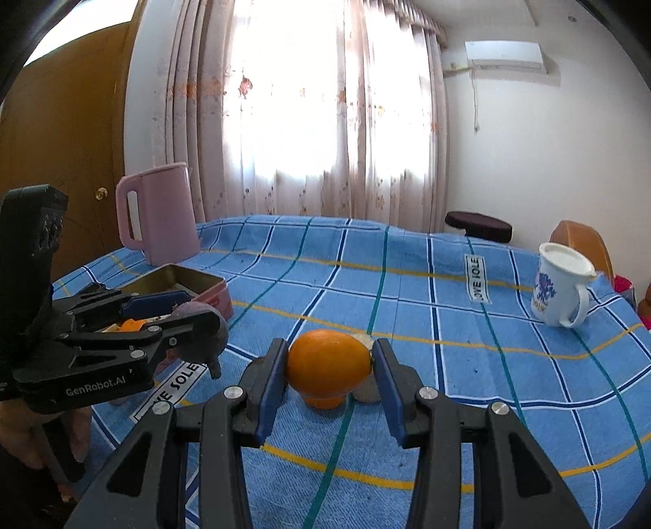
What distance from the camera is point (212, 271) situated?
16.49 inches

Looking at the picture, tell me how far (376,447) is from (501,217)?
2475 millimetres

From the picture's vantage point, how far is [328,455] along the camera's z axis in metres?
0.14

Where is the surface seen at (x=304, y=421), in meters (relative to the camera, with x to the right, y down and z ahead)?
(-0.018, 0.107, 0.167)

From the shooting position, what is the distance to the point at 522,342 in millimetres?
223

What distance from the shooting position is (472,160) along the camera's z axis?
76.09 inches

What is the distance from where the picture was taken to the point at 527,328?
247 millimetres

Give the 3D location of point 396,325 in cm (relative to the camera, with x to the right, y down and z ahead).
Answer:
(7.7, 5.2, 27.4)

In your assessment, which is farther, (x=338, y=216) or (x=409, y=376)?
(x=338, y=216)

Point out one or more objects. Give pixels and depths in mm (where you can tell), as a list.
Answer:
- white mug (562,285)
- tin (204,283)
- pink jug (161,218): 428 mm

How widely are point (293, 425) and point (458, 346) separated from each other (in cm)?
18.1

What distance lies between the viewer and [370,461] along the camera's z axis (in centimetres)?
13.4

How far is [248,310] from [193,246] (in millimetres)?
308

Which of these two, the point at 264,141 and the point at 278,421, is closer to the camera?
the point at 278,421

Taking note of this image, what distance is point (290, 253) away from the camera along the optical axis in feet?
1.51

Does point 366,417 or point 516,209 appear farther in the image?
point 516,209

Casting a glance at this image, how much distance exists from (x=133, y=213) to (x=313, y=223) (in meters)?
0.98

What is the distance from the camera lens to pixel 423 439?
0.202 feet
